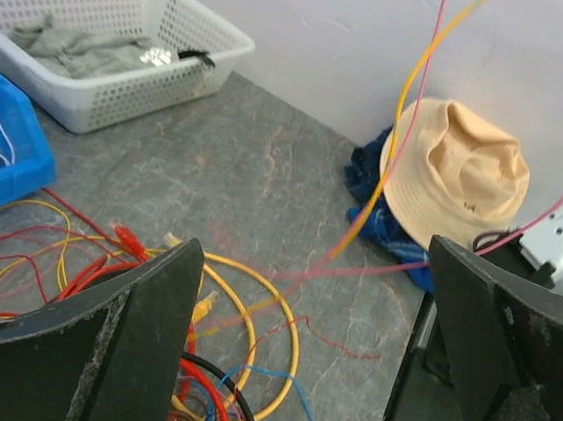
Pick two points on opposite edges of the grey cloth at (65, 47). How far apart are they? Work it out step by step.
Real size ≈ 18.0 cm
Opposite edges: (12, 35), (150, 66)
Size in pixels = √((150 − 12)² + (66 − 35)²) = 141 px
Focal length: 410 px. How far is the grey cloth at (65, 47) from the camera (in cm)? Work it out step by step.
Distance from the camera = focal length × real size / size in pixels = 410 × 18.0 / 141 = 52.3 cm
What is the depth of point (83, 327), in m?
0.075
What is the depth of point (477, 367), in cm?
10.4
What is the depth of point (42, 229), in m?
0.426
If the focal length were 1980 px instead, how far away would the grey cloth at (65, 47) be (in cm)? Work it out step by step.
Distance from the camera = focal length × real size / size in pixels = 1980 × 18.0 / 141 = 252.8 cm
